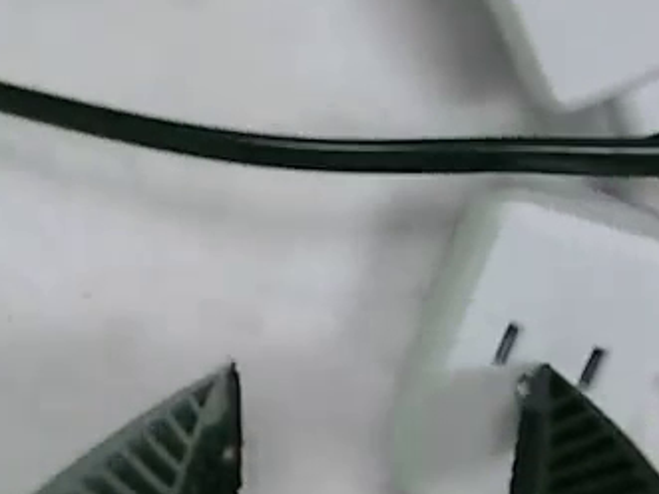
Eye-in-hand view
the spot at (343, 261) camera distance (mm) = 132
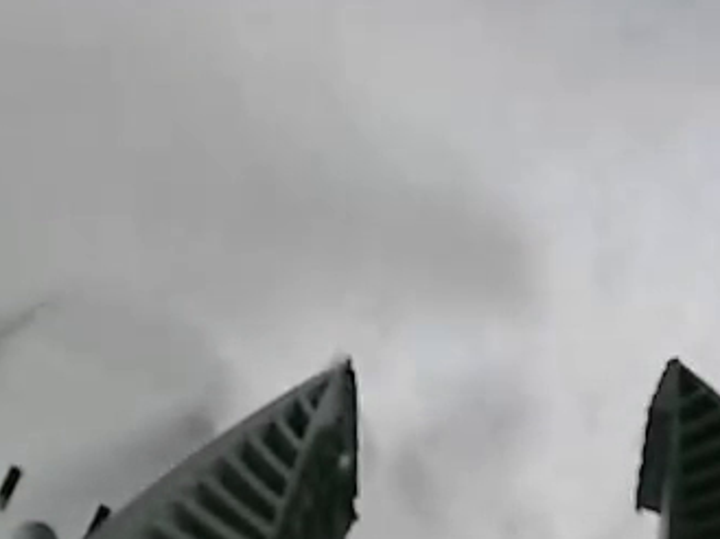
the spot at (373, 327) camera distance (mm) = 137
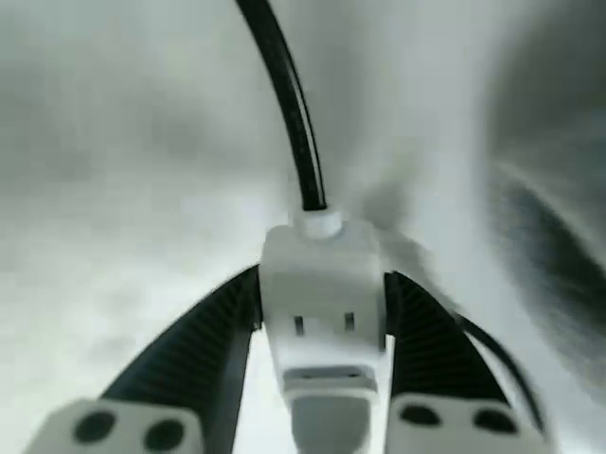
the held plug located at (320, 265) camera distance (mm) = 110
